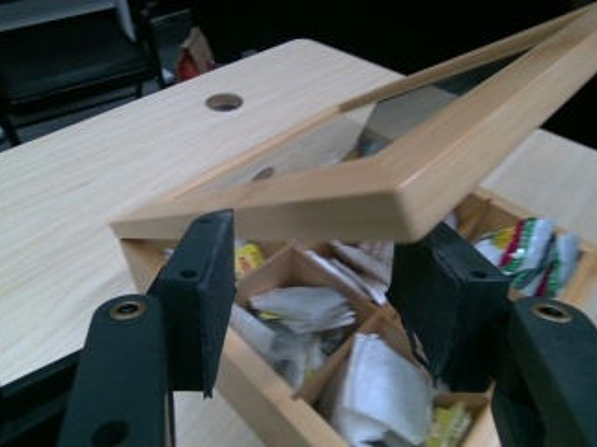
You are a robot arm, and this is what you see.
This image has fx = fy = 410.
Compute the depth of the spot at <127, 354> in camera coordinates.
5.9 centimetres

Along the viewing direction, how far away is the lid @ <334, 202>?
8.9 centimetres

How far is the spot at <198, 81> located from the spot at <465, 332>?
57.6 centimetres

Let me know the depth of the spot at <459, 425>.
20.2 centimetres

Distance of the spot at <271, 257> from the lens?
25.3 centimetres

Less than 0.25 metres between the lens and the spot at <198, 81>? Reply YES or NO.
NO

